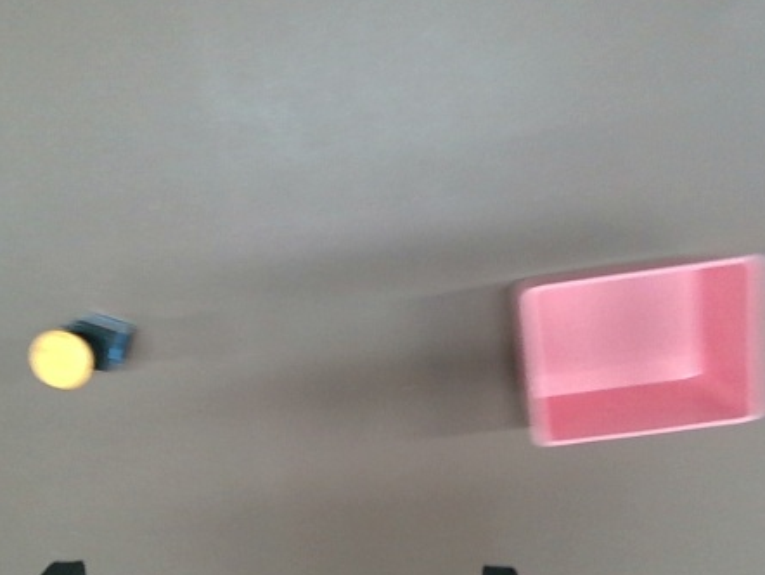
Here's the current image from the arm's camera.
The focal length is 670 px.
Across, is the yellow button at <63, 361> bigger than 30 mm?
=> yes
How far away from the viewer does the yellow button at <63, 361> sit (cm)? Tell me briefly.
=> The distance between the lens and the yellow button at <63, 361> is 44.0 cm.
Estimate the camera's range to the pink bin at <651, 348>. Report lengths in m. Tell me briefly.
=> From where the picture was taken, the pink bin at <651, 348> is about 0.494 m away.
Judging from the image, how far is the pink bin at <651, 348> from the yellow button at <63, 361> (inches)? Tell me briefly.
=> Between the pink bin at <651, 348> and the yellow button at <63, 361>, the distance is 16.4 in.
